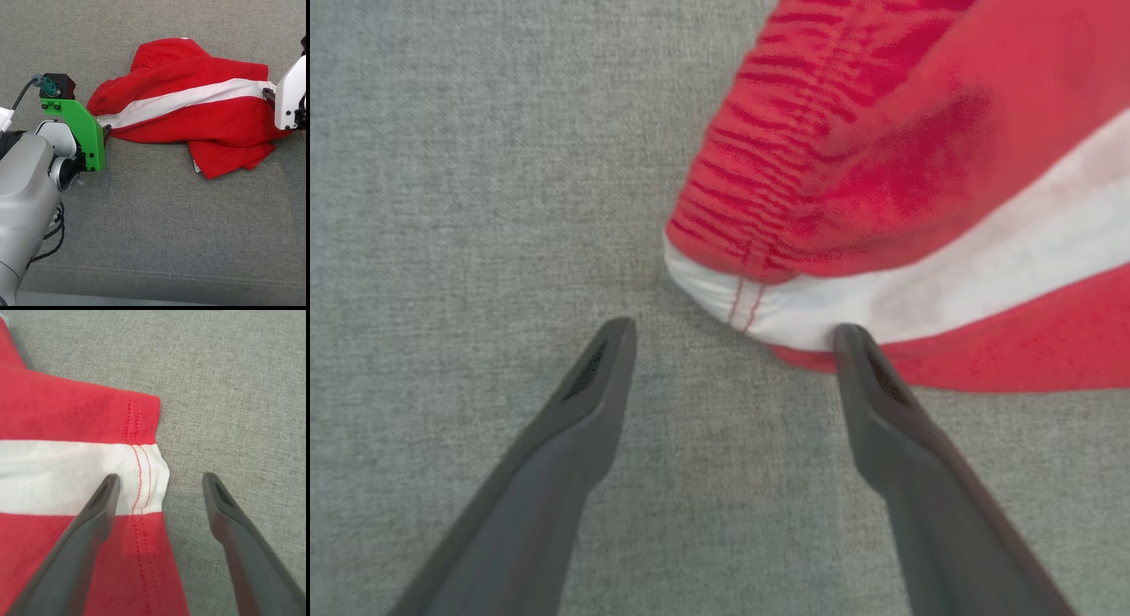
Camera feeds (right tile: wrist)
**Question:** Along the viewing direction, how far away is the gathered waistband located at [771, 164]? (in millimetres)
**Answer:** 79 millimetres.

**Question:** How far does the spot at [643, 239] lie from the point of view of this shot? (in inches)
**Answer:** 4.7 inches.

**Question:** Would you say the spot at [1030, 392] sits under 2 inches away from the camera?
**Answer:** No.

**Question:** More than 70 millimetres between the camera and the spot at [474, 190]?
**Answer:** Yes.

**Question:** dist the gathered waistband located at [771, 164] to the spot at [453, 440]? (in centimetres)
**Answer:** 9.2 centimetres.

